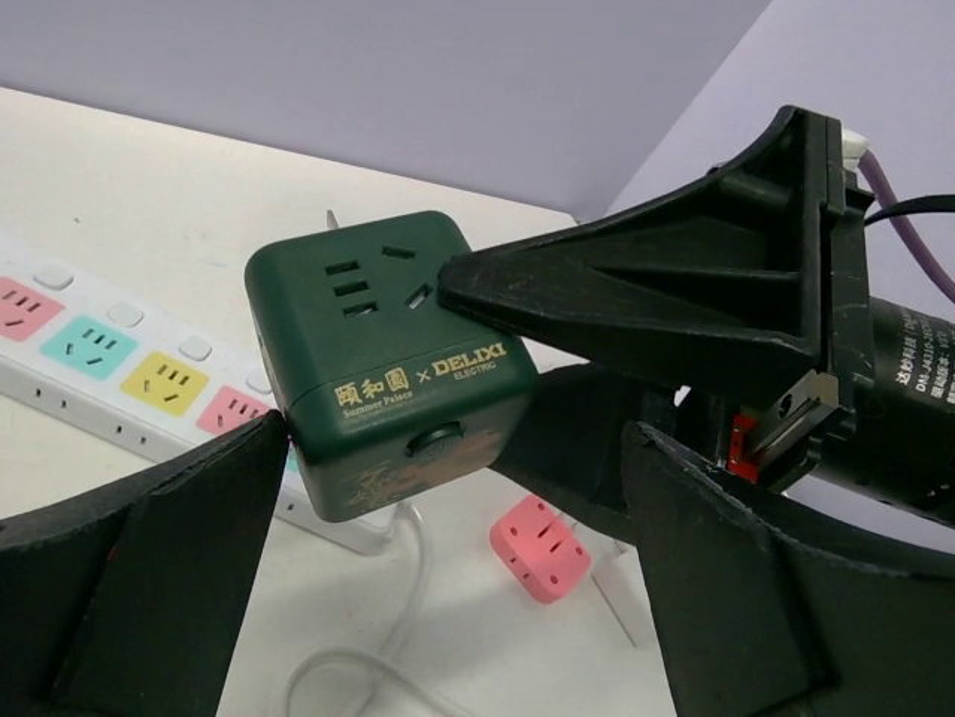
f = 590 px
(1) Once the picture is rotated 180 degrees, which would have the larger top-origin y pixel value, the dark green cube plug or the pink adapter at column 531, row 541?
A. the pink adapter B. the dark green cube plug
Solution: B
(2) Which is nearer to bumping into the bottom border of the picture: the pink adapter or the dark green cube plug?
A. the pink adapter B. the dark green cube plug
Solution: A
